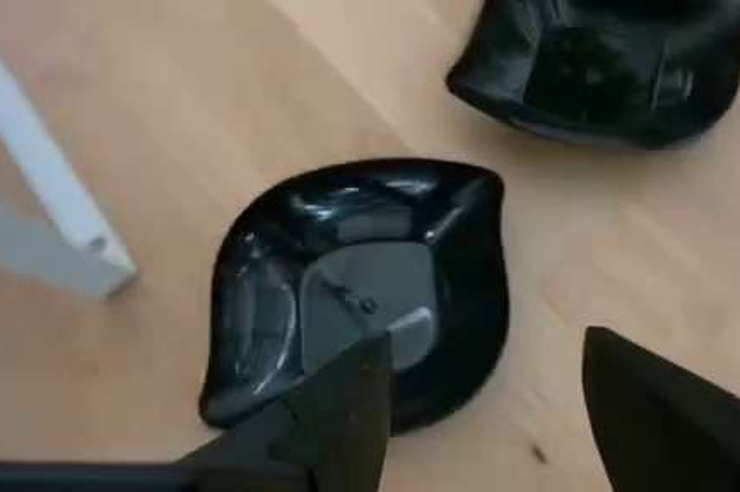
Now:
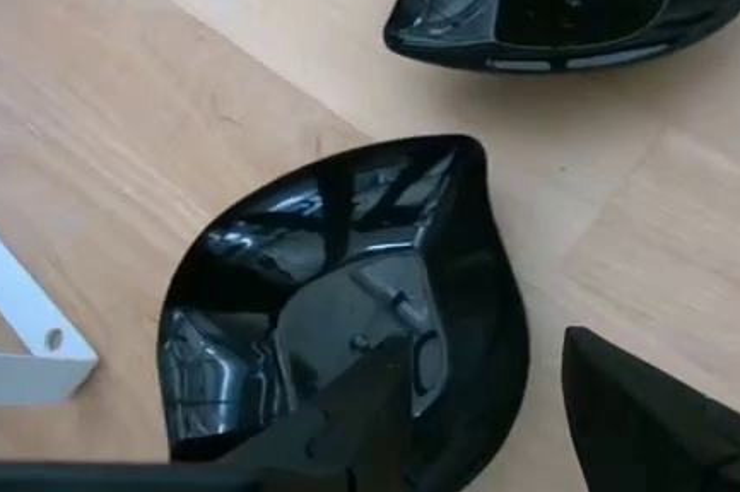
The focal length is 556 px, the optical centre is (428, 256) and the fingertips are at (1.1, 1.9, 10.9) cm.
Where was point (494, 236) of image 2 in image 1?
[499, 250]
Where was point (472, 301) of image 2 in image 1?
[469, 292]
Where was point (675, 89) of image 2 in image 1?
[641, 177]
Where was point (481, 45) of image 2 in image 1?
[510, 102]
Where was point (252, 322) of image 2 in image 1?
[288, 267]
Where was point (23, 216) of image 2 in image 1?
[86, 135]
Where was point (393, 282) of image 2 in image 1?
[405, 265]
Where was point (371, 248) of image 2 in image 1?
[394, 235]
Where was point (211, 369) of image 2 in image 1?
[250, 295]
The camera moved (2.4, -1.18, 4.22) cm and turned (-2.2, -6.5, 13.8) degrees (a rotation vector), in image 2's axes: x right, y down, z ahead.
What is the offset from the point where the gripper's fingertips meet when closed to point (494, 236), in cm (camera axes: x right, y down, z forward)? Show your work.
Match in image 1: (499, 250)
Lens distortion: small
Without the rotation = (499, 250) rotated by (2.2, 6.5, -13.8) degrees = (558, 204)
Parallax in x = 558 − 494 = 64 px
Pixels from centre = 558 − 428 = 130 px
Depth = (focal length × move right − pixels from centre × move ahead) ÷ parallax = (556 × 2.4 − 130 × 4.22) ÷ 64 = (1334.4 − 548.6) ÷ 64 = 785.8 ÷ 64 = 12.3 cm
Right of the camera = (x − centre x) × depth ÷ focal length = (494 − 428) × 12.3 ÷ 556 = 1.5 cm
Down from the camera = (y − centre y) × depth ÷ focal length = (236 − 256) × 12.3 ÷ 556 = -0.4 cm
Offset = (right, down, depth) − fingertips = (1.5, -0.4, 12.3) − (1.1, 1.9, 10.9) = (0.4, -2.3, 1.4) cm
Between the fingers? no
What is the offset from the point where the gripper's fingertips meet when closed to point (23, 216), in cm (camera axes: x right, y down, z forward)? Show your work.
Match in image 1: (86, 135)
Lens distortion: small
Without the rotation = (86, 135) rotated by (2.2, 6.5, -13.8) degrees = (146, 194)
Parallax in x = 146 − 23 = 123 px
Pixels from centre = 146 − 428 = -282 px
Depth = (focal length × move right − pixels from centre × move ahead) ÷ parallax = (556 × 2.4 − (-282) × 4.22) ÷ 123 = (1334.4 − (-1190.04)) ÷ 123 = 2524.44 ÷ 123 = 20.5 cm
Right of the camera ≈ -15.1 cm
Down from the camera ≈ -1.5 cm
Offset = (right, down, depth) − fingertips = (-15.1, -1.5, 20.5) − (1.1, 1.9, 10.9) = (-16.2, -3.4, 9.6) cm
Between the fingers? no
